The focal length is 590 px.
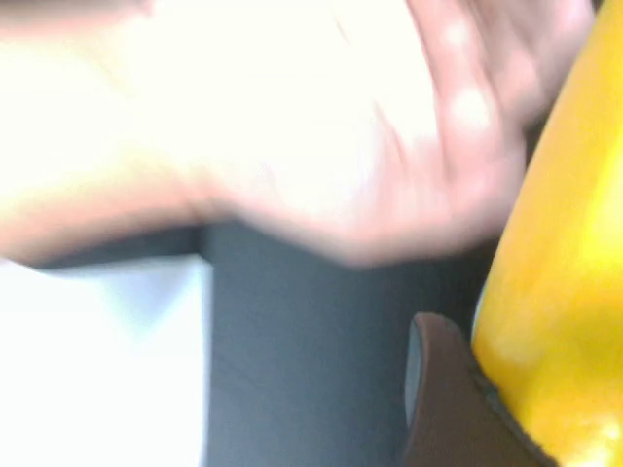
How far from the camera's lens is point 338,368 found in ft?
1.241

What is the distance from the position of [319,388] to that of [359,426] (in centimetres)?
3.5

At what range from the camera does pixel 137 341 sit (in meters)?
0.460

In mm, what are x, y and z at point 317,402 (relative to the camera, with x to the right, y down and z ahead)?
(6, 103, 392)

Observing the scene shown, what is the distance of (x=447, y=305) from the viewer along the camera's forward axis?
335 millimetres

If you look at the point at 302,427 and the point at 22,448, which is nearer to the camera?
the point at 302,427

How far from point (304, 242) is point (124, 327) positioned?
0.603ft

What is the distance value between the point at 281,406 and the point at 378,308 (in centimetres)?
10.7

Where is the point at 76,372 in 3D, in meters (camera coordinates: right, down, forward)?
(-0.194, 0.105, 0.499)

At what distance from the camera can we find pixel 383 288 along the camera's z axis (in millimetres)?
349

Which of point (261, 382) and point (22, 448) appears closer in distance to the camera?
point (261, 382)

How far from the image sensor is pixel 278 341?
1.290 feet

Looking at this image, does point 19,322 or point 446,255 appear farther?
point 19,322

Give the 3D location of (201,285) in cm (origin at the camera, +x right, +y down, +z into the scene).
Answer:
(-7.6, 2.8, 41.9)

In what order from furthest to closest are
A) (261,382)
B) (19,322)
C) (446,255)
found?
(19,322) > (261,382) > (446,255)

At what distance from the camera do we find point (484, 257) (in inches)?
12.55

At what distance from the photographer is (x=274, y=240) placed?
1.222ft

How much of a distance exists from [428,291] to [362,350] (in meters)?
0.060

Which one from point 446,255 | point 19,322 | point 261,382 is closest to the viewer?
point 446,255

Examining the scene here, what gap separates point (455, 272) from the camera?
328mm

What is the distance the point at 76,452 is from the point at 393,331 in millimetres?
335

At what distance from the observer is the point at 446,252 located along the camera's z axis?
326 millimetres

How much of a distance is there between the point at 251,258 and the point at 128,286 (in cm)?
11.9
